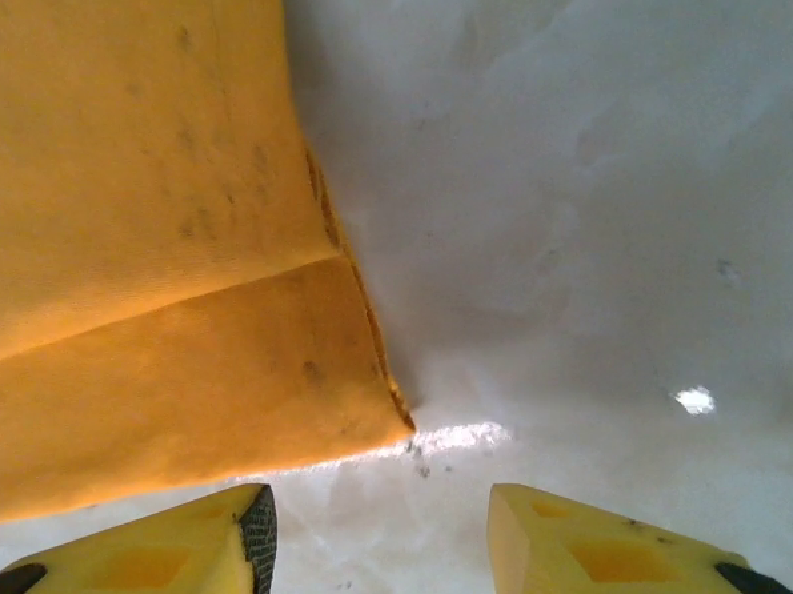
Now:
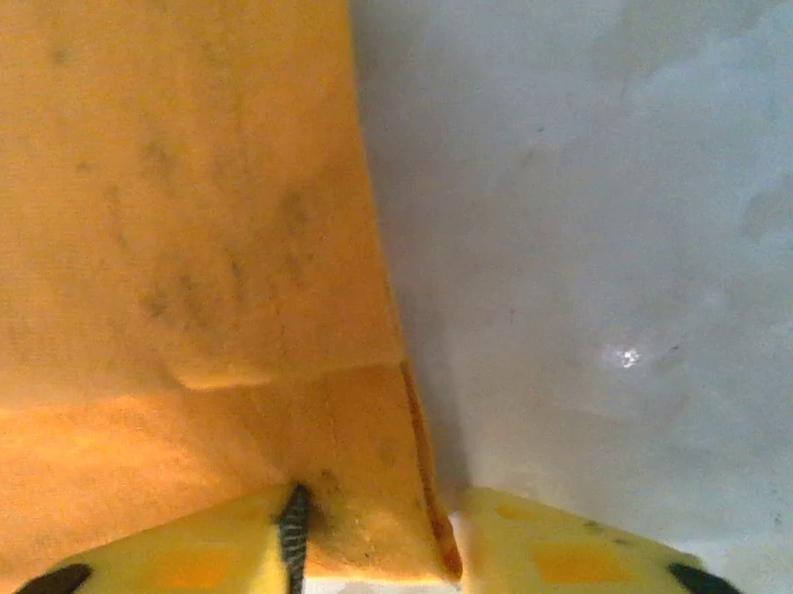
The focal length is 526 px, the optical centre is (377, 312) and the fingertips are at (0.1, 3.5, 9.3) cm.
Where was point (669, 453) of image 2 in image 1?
[564, 339]
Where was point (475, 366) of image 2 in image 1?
[409, 279]
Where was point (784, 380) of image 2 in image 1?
[635, 270]
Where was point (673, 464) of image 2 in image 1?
[570, 348]
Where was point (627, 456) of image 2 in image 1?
[532, 343]
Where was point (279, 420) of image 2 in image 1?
[268, 312]
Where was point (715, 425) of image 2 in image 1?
[594, 313]
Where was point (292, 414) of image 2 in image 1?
[277, 306]
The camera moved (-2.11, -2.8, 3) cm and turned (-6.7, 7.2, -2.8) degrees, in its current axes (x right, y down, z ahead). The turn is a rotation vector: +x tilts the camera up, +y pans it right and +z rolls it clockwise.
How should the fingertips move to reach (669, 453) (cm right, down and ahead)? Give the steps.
Match in image 1: (564, 339)
Lens distortion: small
Without the rotation = (564, 339) rotated by (6.7, -7.2, 2.8) degrees = (492, 285)
Disparity in x = 492 − 669 = -177 px
Pixels from centre = 492 − 377 = 115 px
Depth = (focal length × move right − pixels from centre × move ahead) / disparity = (526 × (-2.11) − 115 × 3) / (-177) = (-1109.86 − 345) / (-177) = -1454.86 / (-177) = 8.2 cm
Right of the camera = (x − centre x) × depth / focal length = (669 − 377) × 8.2 / 526 = 4.6 cm
Down from the camera = (y − centre y) × depth / focal length = (453 − 312) × 8.2 / 526 = 2.2 cm
Offset = (right, down, depth) − fingertips = (4.6, 2.2, 8.2) − (0.1, 3.5, 9.3) = (4.5, -1.3, -1.1) cm
Would closing now pinch that exact spot? maybe
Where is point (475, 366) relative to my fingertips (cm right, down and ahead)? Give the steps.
Match in image 1: (409, 279)
Lens distortion: small
Without the rotation = (409, 279) rotated by (6.7, -7.2, 2.8) degrees = (346, 216)
Disparity in y = 216 − 366 = -150 px
Pixels from centre = 216 − 312 = -96 px
Depth = (focal length × move down − pixels from centre × move ahead) / disparity = (526 × (-2.8) − (-96) × 3) / (-150) = (-1472.8 − (-288)) / (-150) = -1184.8 / (-150) = 7.9 cm
Right of the camera = (x − centre x) × depth / focal length = (475 − 377) × 7.9 / 526 = 1.5 cm
Down from the camera = (y − centre y) × depth / focal length = (366 − 312) × 7.9 / 526 = 0.8 cm
Offset = (right, down, depth) − fingertips = (1.5, 0.8, 7.9) − (0.1, 3.5, 9.3) = (1.4, -2.7, -1.4) cm
Would closing now pinch that exact spot? no
